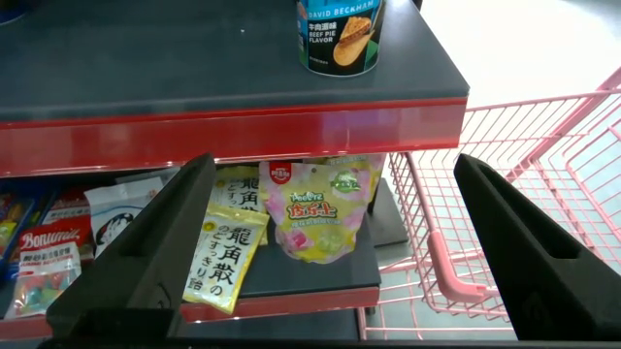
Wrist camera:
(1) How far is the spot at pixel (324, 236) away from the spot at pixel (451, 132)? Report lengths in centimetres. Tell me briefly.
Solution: Around 32.3 centimeters.
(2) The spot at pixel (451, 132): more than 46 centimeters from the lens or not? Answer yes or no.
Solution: no
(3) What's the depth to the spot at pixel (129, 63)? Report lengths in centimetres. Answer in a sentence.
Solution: The spot at pixel (129, 63) sits about 26.7 centimeters away.
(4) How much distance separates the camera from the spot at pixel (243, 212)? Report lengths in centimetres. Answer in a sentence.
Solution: It's about 61.0 centimeters away.
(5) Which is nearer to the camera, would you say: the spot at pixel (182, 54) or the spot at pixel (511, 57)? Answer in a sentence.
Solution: The nearer one is the spot at pixel (182, 54).
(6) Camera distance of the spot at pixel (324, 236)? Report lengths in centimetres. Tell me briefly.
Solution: Around 52.7 centimeters.
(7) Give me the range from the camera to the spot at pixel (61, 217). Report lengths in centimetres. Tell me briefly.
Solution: 58.5 centimeters from the camera.
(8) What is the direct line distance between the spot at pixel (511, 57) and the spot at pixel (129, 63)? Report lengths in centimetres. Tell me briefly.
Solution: Around 202.9 centimeters.
